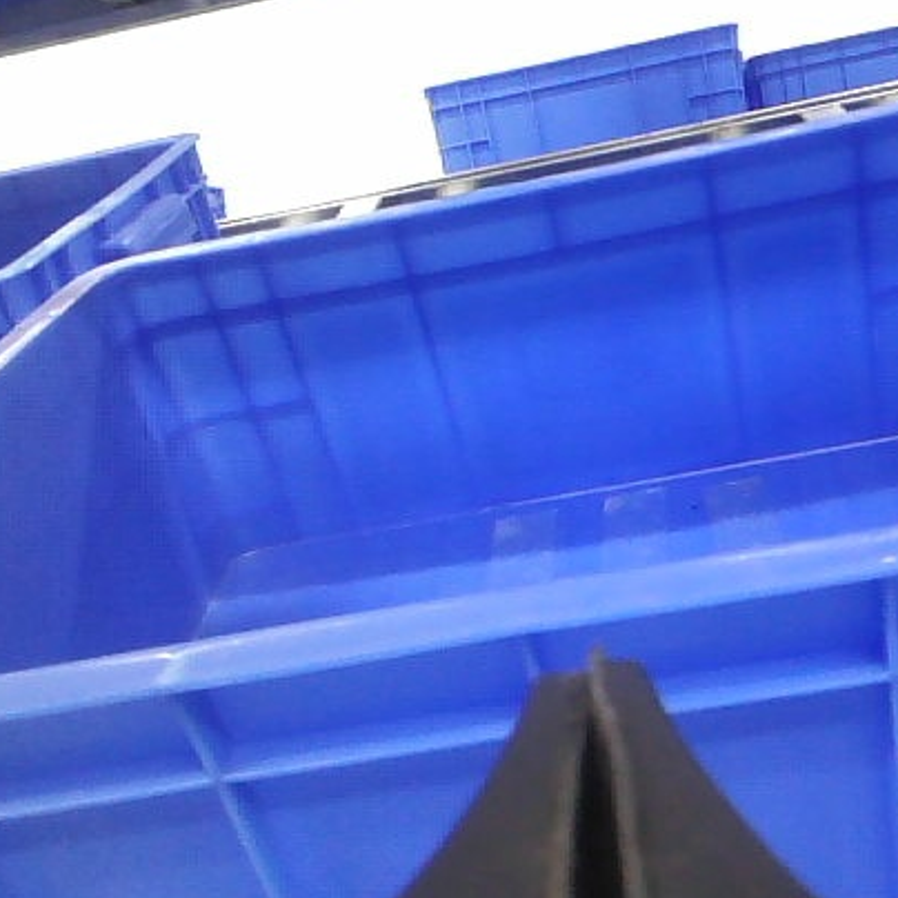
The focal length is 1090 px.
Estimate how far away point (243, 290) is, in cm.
48.4
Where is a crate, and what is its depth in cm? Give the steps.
Pixel: (672, 81)
Opposite edges: (437, 131), (741, 66)
Apparent span = √((741 − 437)² + (131 − 66)²) = 311 px
True span ≈ 38.0 cm
Depth = focal length × true span / apparent span = 1090 × 38.0 / 311 = 133.2 cm
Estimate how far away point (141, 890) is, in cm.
24.0
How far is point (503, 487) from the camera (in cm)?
52.9
